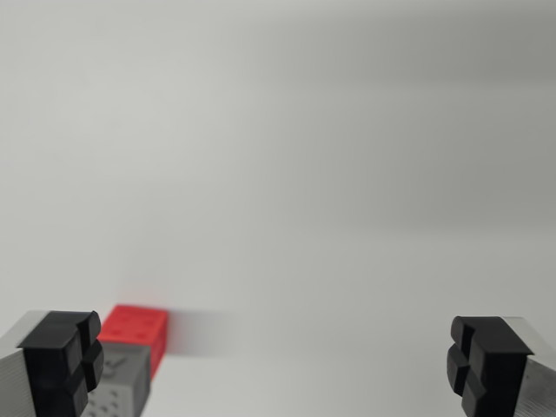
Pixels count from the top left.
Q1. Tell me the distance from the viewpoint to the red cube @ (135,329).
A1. Approximately 16.9 inches.

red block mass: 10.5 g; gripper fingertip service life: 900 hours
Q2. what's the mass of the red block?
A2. the red block's mass is 10.5 g.

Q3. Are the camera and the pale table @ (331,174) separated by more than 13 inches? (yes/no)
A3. yes

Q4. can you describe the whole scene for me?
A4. two black-tipped gripper fingers reach in from the bottom corners over a pale, mostly empty surface. a red block and a grey block with dark marks sit together by the left finger. soft shadows fall across the right side.

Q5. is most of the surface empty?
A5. yes, most of it is bare

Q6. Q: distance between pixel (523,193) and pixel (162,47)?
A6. Best guess: 13.8 inches.

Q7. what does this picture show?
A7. a view from a gripper over a plain pale surface, with a couple of small blocks near the lower left.

